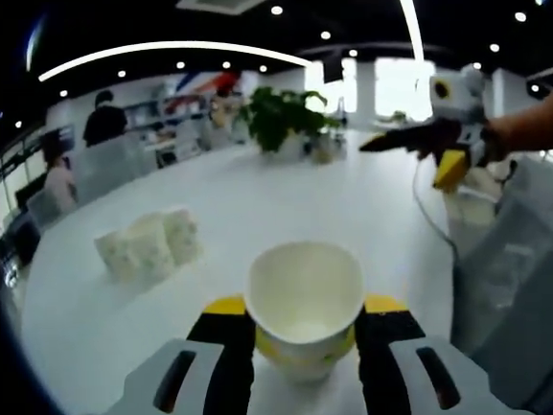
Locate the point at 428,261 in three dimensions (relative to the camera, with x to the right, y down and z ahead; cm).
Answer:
(22.2, 8.0, 23.3)

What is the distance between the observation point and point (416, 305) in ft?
0.579

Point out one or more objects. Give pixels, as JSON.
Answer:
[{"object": "round white paper cup", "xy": [304, 294]}]

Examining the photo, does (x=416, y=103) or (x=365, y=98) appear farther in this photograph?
(x=365, y=98)

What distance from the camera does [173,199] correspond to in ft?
1.786

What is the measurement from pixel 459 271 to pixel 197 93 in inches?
240.06

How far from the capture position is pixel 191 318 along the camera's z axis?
0.664 feet

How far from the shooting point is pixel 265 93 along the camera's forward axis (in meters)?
0.718

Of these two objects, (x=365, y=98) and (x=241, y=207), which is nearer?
(x=241, y=207)

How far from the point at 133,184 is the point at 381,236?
0.997 meters

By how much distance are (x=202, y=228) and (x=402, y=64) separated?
5894 millimetres

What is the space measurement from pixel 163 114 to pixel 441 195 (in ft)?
17.939

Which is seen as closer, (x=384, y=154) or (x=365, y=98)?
(x=384, y=154)

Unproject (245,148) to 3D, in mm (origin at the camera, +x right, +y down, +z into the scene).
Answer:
(-187, -352, 1178)

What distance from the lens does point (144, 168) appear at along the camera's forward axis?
0.912 meters

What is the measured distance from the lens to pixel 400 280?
0.712 ft

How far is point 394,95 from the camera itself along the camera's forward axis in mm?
4097

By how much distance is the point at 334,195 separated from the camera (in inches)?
18.46
